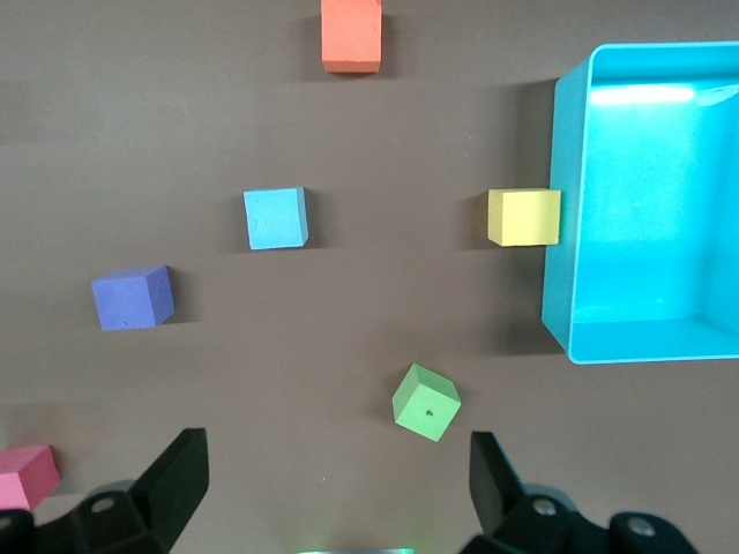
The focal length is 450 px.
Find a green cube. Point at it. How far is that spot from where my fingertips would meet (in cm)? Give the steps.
Where the fingertips would meet: at (343, 441), depth ≈ 16.4 cm
Green cube: at (426, 402), depth ≈ 53.8 cm
Forward = object depth − fingertip depth = 53.8 − 16.4 = 37.4 cm
Right of the fingertips ≈ 7.6 cm
Down from the fingertips ≈ 8.9 cm
Total distance = √(forward² + right² + down²) = √(37.4² + 7.6² + 8.9²) = 39.2 cm
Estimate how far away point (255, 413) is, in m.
0.604
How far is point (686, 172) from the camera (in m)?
0.537
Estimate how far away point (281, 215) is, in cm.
48.5
